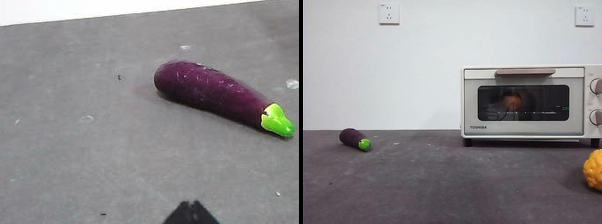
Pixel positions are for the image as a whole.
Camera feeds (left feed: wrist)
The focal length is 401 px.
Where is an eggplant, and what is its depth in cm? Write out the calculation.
Location: (220, 94)
Edge pixels: (220, 115), (232, 78)
Apparent size = √((232 - 220)² + (115 - 78)²) = 39 px
Physical size ≈ 3.9 cm
Depth = focal length × physical size / apparent size = 401 × 3.9 / 39 = 40.1 cm
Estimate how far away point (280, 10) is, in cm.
67.2
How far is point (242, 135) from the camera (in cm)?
37.4
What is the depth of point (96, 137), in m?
0.39
